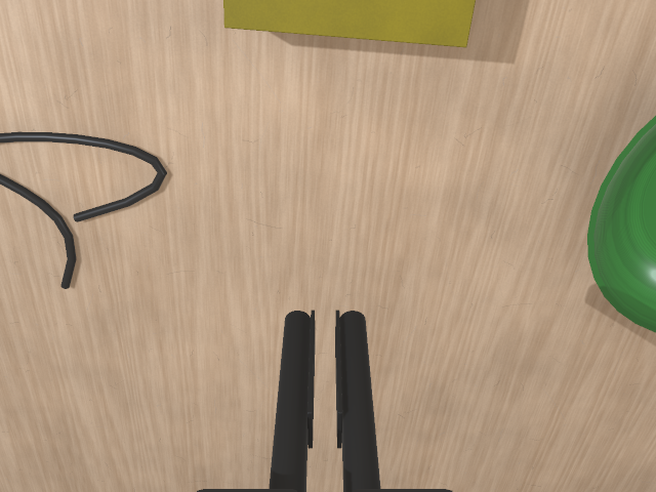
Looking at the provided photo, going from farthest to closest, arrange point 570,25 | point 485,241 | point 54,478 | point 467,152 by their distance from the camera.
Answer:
point 54,478 > point 485,241 > point 467,152 > point 570,25

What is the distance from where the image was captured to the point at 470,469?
392 millimetres

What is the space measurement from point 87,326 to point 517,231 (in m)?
0.257

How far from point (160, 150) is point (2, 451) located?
287 millimetres

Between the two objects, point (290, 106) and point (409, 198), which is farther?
point (409, 198)

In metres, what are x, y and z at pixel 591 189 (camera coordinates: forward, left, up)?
(0.275, -0.130, 0.028)

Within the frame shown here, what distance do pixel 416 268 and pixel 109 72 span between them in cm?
18.2

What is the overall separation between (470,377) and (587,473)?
0.409 ft

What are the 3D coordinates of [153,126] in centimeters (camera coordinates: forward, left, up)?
(27.2, 8.5, 5.8)

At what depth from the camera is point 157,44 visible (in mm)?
251

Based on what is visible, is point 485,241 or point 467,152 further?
point 485,241

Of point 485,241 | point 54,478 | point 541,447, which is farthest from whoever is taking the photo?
point 54,478

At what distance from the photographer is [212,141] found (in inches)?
10.80

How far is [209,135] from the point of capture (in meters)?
0.273

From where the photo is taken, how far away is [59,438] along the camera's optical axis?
40.1 cm

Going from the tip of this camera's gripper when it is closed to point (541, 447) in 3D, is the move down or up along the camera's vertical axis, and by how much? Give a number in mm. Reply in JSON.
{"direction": "down", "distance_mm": 114}

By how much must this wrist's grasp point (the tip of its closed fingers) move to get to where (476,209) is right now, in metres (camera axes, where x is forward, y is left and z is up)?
(0.142, -0.076, 0.039)

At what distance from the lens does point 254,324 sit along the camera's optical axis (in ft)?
1.096

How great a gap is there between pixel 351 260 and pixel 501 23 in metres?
0.138

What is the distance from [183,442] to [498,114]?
0.990 feet

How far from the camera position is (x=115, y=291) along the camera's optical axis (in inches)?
12.89

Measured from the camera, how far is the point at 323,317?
1.076ft

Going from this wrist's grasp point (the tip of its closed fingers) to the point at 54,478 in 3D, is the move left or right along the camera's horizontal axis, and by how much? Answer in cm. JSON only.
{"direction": "left", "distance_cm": 20.7}

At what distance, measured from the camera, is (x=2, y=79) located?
26.4 cm

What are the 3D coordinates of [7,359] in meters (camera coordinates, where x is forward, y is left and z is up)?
(0.362, 0.207, -0.073)

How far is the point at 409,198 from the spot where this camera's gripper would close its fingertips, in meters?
0.154
